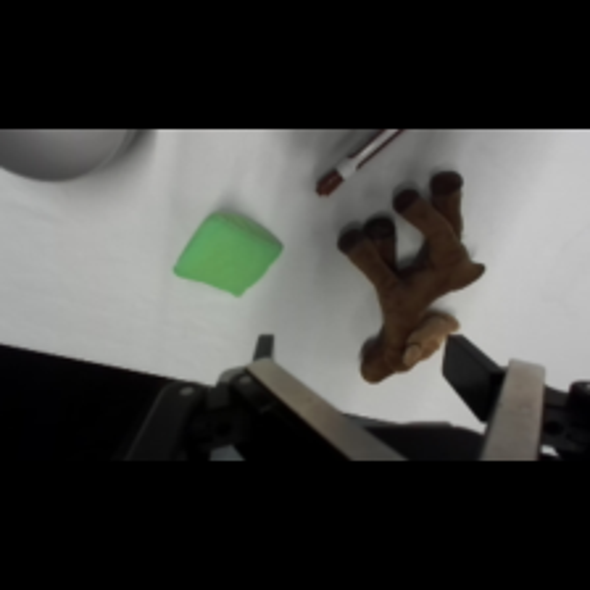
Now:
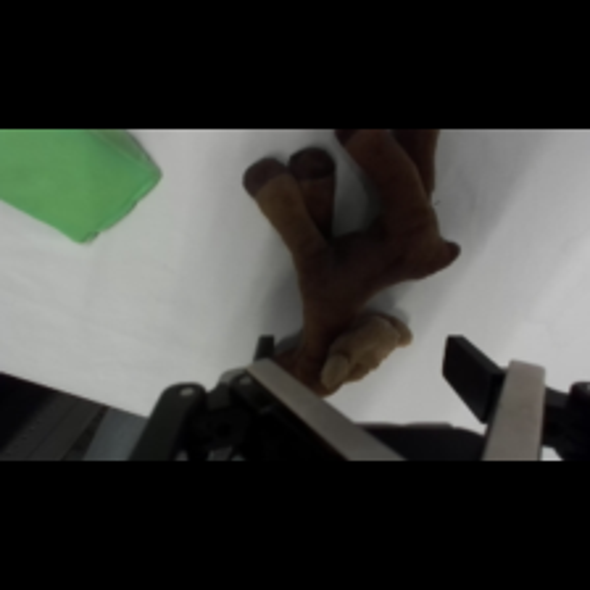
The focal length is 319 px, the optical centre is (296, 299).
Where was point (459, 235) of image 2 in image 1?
[484, 255]
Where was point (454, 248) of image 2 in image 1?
[481, 267]
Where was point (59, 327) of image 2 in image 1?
[225, 348]
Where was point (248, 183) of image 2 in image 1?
[342, 247]
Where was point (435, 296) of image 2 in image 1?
[473, 295]
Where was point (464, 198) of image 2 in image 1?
[485, 229]
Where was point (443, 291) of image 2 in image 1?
[479, 290]
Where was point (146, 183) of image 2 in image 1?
[277, 255]
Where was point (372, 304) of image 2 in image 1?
[432, 308]
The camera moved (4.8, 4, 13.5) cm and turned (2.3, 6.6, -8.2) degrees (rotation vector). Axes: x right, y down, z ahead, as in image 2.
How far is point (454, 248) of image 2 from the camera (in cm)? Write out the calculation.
In image 1: (481, 267)
Lens distortion: small
Corrected for the turn = (481, 267) rotated by (-2.3, -6.6, 8.2) degrees = (436, 304)
Disparity in y = 304 − 248 = 56 px
Pixels from centre = 304 − 299 = 5 px
Depth = (focal length × move down − pixels from centre × move ahead) / disparity = (319 × 4 − 5 × 13.5) / 56 = (1276 − 67.5) / 56 = 1208.5 / 56 = 21.6 cm
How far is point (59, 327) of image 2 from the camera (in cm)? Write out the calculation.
In image 1: (225, 348)
Lens distortion: small
Corrected for the turn = (225, 348) rotated by (-2.3, -6.6, 8.2) degrees = (177, 349)
Disparity in x = 177 − 59 = 118 px
Pixels from centre = 177 − 296 = -119 px
Depth = (focal length × move right − pixels from centre × move ahead) / disparity = (319 × 4.8 − (-119) × 13.5) / 118 = (1531.2 − (-1606.5)) / 118 = 3137.7 / 118 = 26.6 cm
